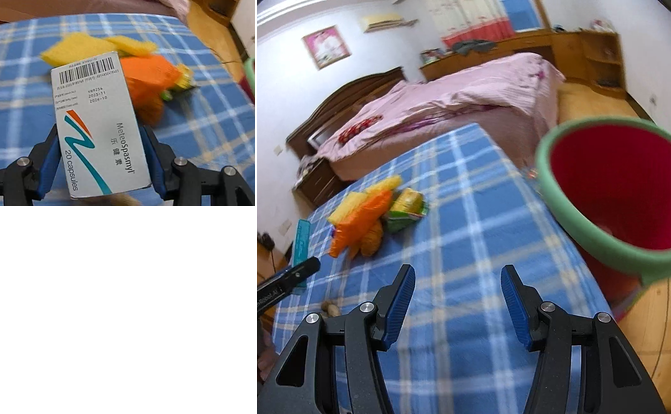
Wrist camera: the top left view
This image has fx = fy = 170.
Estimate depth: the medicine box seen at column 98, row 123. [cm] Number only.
9.7

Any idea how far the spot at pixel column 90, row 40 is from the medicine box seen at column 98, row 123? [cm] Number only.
17.0

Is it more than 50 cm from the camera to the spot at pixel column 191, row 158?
No.

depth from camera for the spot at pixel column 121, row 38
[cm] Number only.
25.1

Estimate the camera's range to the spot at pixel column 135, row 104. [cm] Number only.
18.0

